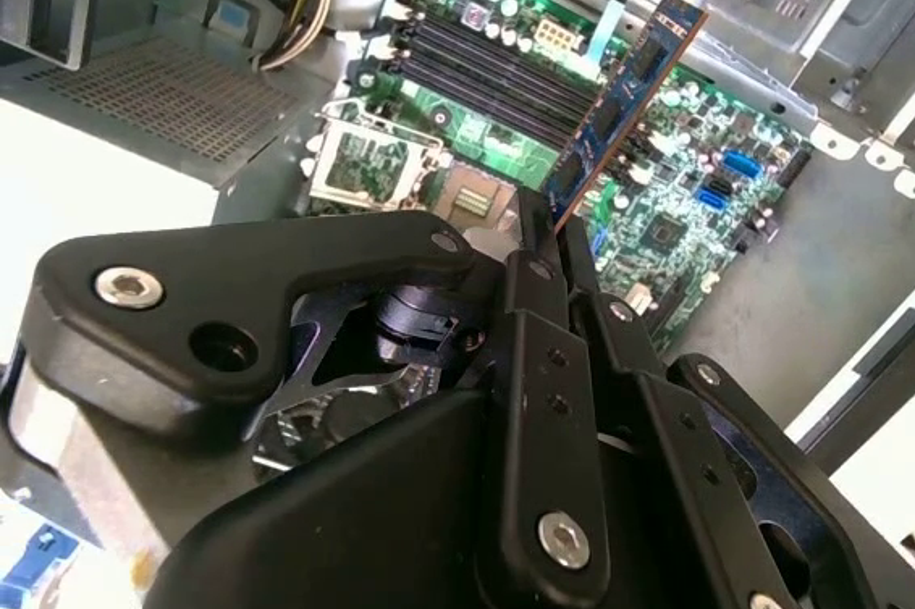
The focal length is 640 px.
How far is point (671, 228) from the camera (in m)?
0.377
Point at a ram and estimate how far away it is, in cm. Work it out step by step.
Pixel: (629, 86)
Edge pixels: (553, 210), (686, 4)
Apparent size = sqrt((686 - 553)^2 + (210 - 4)^2) = 245 px
Physical size ≈ 5.7 cm
Distance from the camera = focal length * physical size / apparent size = 640 * 5.7 / 245 = 14.9 cm
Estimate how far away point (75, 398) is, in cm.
6.5
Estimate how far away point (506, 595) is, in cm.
6.0
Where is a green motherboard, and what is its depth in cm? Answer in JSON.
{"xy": [679, 207], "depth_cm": 37.2}
